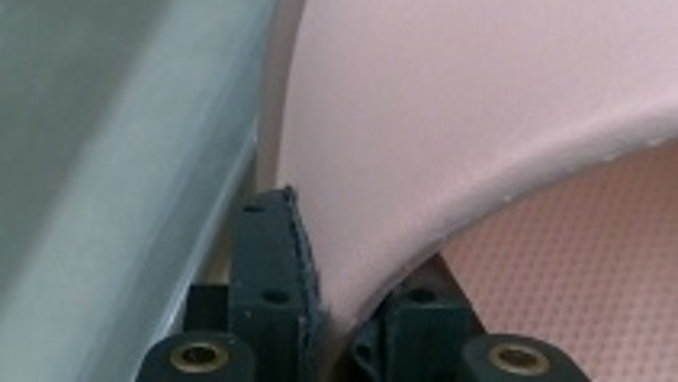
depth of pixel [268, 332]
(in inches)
3.1 in.
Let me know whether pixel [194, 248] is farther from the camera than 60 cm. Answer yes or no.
No.
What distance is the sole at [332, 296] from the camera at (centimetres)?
8.7 cm.
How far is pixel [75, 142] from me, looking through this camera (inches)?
10.2 in.
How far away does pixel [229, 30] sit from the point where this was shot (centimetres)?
27.7 cm.
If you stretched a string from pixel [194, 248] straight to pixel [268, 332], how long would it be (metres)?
0.165 m.
